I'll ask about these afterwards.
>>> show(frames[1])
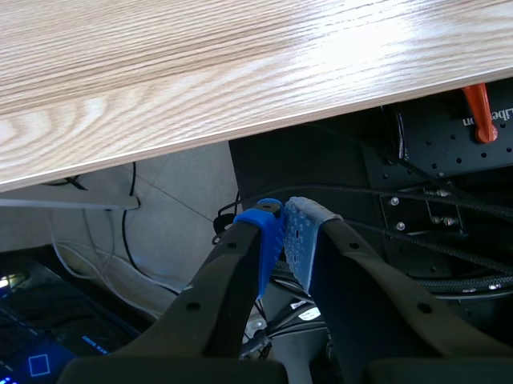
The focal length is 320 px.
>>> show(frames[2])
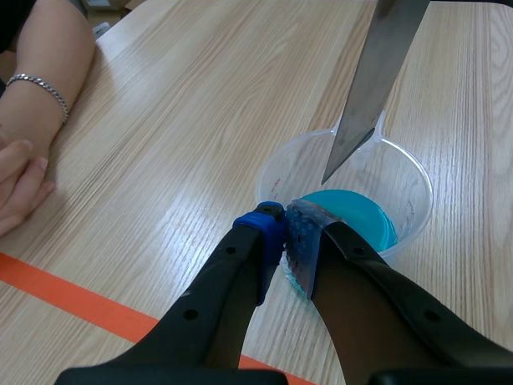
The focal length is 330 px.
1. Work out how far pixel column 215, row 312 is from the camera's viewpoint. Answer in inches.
The depth is 2.6 in.
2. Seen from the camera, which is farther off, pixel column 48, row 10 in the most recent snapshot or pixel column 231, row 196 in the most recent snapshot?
Pixel column 48, row 10 in the most recent snapshot is the more distant one.
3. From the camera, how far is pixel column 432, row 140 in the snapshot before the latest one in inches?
14.8 in, roughly.
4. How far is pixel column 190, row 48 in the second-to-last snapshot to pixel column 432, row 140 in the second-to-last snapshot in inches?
My estimate is 12.6 in.
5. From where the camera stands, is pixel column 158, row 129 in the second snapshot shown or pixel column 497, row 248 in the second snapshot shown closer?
Should be pixel column 497, row 248 in the second snapshot shown.
